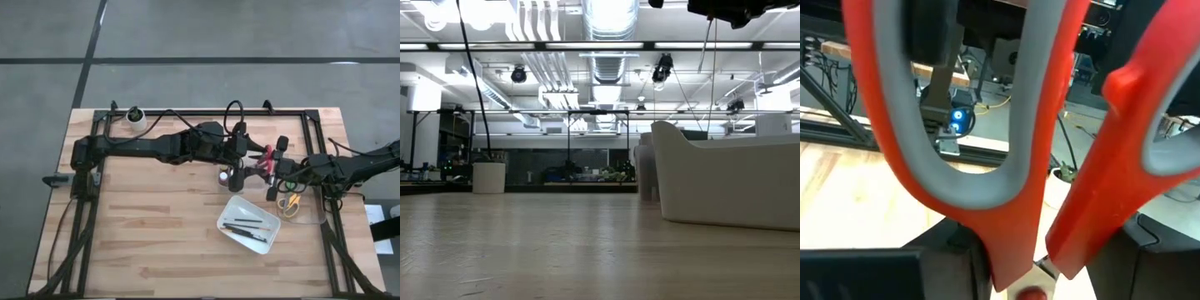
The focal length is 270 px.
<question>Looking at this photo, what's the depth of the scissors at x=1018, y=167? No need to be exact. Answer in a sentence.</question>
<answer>In this image, the depth of the scissors at x=1018, y=167 is roughly 0.06 m.</answer>
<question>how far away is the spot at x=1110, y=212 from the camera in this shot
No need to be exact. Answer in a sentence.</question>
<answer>In camera coordinates, the spot at x=1110, y=212 has a depth of 0.07 m.</answer>
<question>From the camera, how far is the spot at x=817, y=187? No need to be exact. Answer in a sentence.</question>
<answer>From the viewpoint of this photo, the spot at x=817, y=187 is 0.50 m away.</answer>
